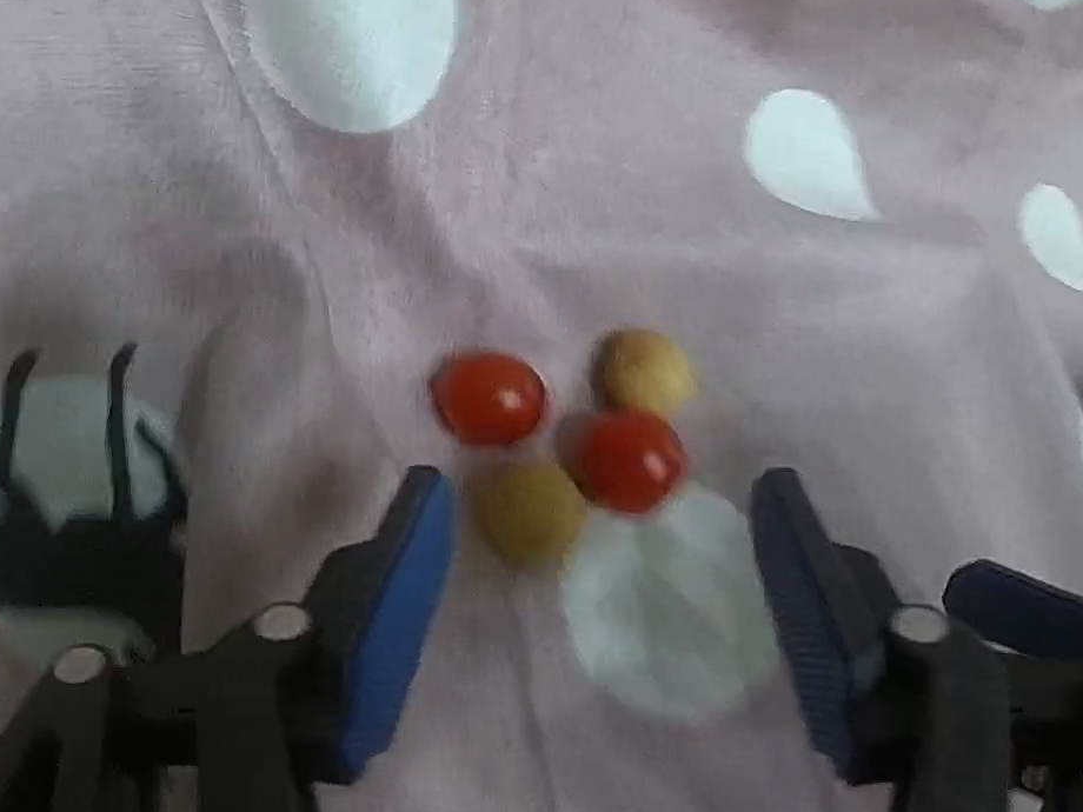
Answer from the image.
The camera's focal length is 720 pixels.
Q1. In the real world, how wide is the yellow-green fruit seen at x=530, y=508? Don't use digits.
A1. one inch

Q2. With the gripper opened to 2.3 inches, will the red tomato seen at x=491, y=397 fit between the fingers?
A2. yes

